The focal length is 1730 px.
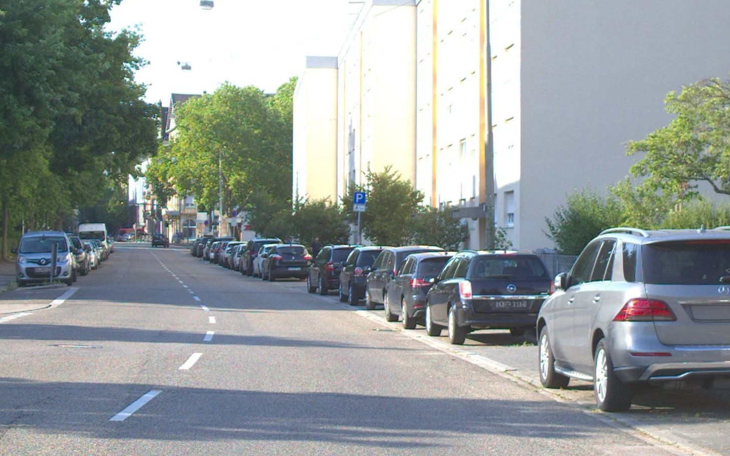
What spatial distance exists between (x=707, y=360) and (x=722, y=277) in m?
0.78

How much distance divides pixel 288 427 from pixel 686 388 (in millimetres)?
3854

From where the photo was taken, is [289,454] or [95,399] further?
[95,399]

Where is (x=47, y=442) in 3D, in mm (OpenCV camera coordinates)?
(-2399, 1611, 12975)

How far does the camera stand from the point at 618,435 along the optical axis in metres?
14.9

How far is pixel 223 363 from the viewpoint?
71.4ft

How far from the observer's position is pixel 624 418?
53.5ft

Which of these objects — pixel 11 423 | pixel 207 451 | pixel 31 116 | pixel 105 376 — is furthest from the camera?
pixel 31 116

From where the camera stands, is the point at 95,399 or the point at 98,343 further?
the point at 98,343

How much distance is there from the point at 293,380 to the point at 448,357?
6.12 m

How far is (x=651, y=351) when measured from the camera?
15.6 metres

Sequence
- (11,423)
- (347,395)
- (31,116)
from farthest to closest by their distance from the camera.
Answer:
(31,116) → (347,395) → (11,423)

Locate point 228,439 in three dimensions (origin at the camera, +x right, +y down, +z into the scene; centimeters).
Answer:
(-107, 165, 1351)

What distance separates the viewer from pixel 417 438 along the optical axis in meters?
14.1

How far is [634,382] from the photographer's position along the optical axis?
15.8 metres

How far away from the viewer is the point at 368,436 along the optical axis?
1415 cm

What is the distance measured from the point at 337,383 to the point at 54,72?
2613cm

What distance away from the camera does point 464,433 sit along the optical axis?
14.6 meters

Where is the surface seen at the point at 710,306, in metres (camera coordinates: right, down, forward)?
(3.13, 0.71, 15.70)

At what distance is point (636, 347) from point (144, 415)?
4514 millimetres

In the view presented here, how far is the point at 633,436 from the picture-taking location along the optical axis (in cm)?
1507

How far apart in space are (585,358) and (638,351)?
2.27 meters

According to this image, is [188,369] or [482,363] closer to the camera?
[188,369]
